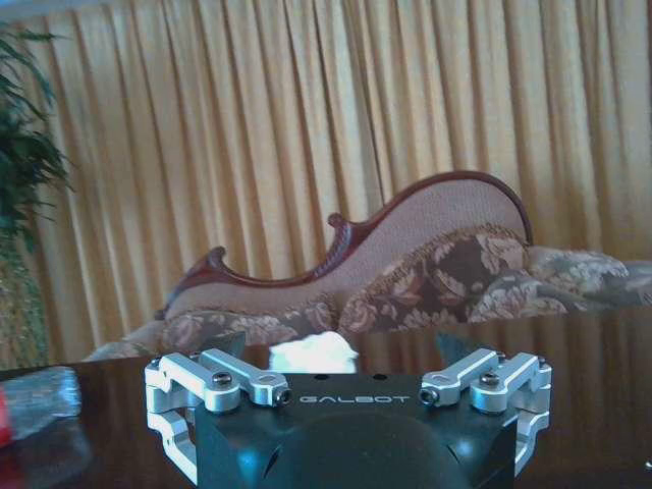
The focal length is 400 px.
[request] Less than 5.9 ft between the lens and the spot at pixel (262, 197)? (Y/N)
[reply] N
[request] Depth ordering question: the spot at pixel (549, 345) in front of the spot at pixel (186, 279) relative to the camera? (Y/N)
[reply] Y
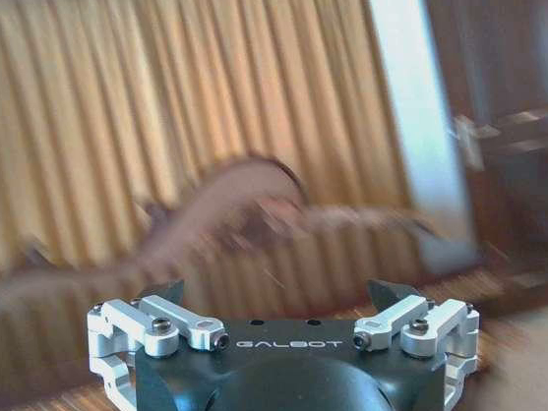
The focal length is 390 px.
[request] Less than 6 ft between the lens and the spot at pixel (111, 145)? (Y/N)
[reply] N
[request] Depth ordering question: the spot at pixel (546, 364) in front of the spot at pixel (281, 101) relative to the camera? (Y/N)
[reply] Y
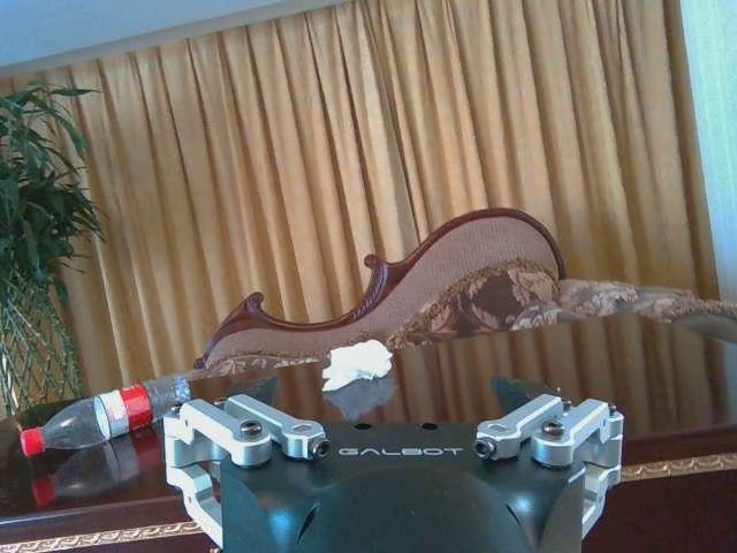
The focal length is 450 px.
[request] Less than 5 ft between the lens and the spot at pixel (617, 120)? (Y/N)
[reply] N
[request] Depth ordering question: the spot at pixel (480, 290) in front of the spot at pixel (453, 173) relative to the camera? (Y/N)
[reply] Y
